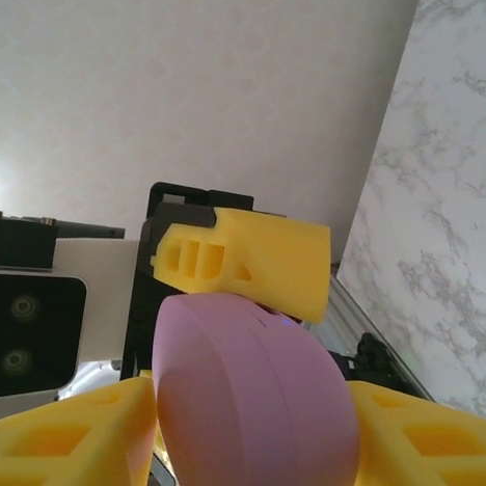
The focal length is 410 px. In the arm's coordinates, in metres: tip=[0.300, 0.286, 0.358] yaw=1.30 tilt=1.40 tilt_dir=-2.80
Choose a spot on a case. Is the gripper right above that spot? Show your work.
Case: at (255, 393)
Going straight down, the gripper lands at: (251, 390)
Offset right in the picture ≈ 0.028 m
Offset up in the picture ≈ -0.005 m
Picture right, in the arm's axes = (cos(yaw), sin(yaw)) = (cos(1.30), sin(1.30)) = (0.267, 0.964)
Picture up, in the arm's axes = (-sin(yaw), cos(yaw)) = (-0.964, 0.267)
Move = offset right × picture right + offset up × picture up = 0.028 × (0.267, 0.964) + (-0.005) × (-0.964, 0.267) = (0.012, 0.026) m
New position = tip + move = (0.300, 0.286) + (0.012, 0.026) = (0.312, 0.312) m
Distance to move = √(0.012² + 0.026²) = 0.029 m
Lined up (within 0.02 m)? 0.029 ≥ 0.02, so no
